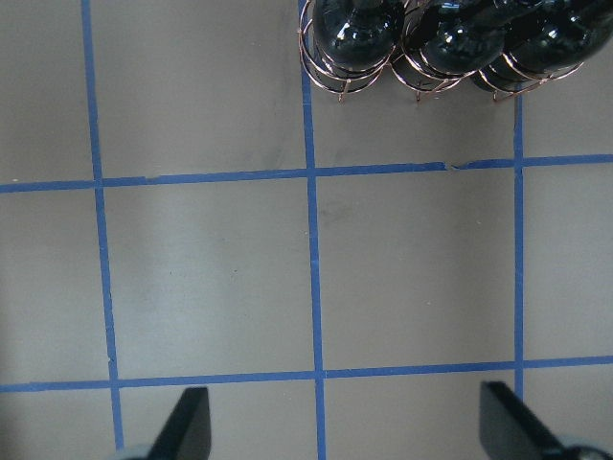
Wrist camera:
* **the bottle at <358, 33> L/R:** Right.
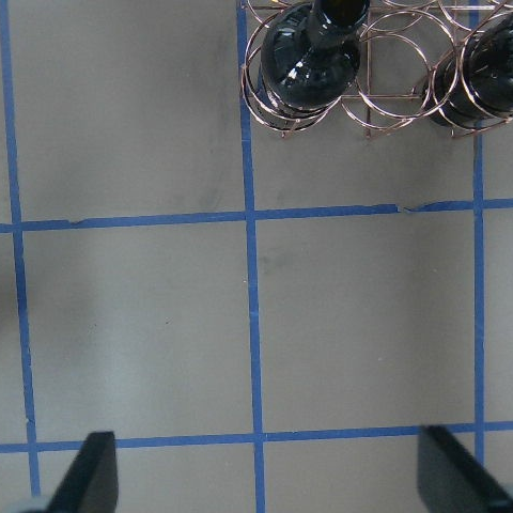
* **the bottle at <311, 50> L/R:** Right.
